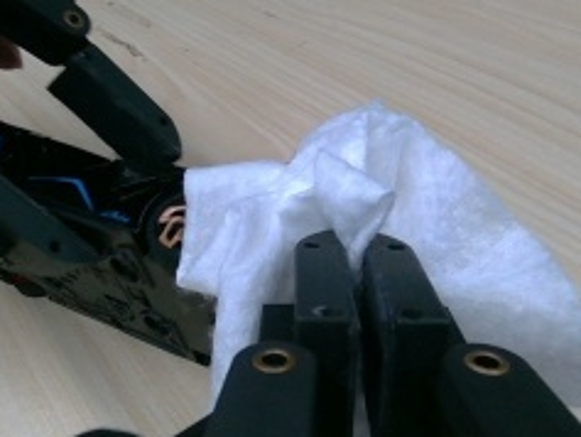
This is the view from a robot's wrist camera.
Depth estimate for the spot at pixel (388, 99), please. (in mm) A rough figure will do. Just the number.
259
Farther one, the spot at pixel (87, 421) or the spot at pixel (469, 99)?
spot at pixel (469, 99)
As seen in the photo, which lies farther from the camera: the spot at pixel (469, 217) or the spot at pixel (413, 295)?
spot at pixel (469, 217)
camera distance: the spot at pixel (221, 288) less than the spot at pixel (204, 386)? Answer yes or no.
Yes
